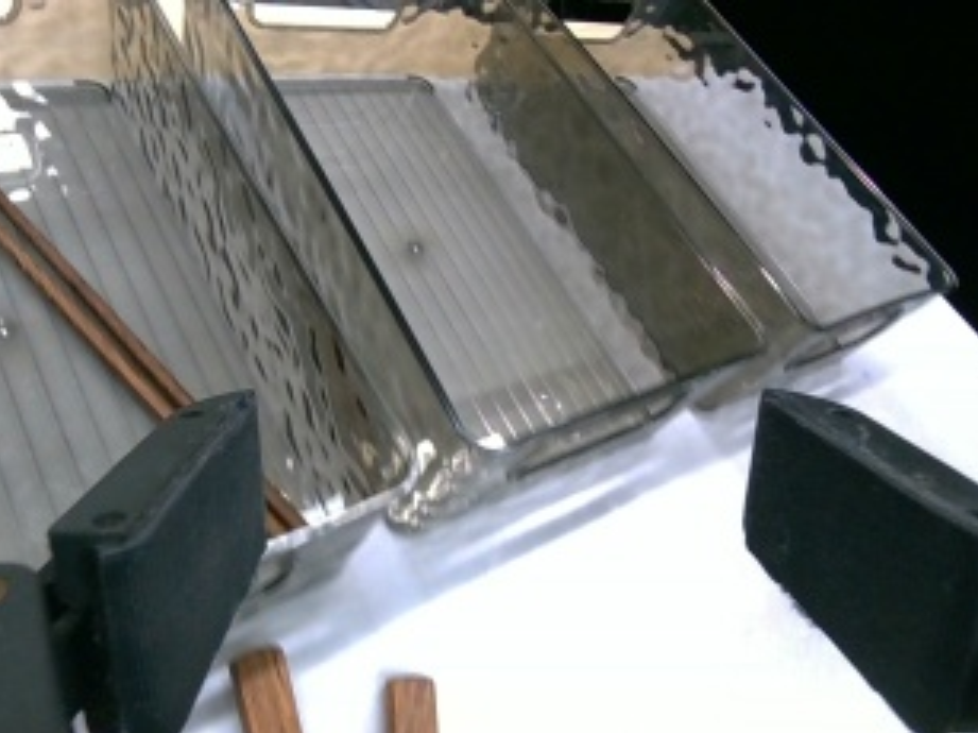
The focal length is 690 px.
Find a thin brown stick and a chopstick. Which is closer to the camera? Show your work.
Thin brown stick: at (266, 705), depth ≈ 20.0 cm
Chopstick: at (103, 329), depth ≈ 25.5 cm
Comparison: 20.0 < 25.5
Closer: thin brown stick
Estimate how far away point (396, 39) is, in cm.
38.7
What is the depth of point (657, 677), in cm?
26.8
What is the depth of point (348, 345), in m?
0.202
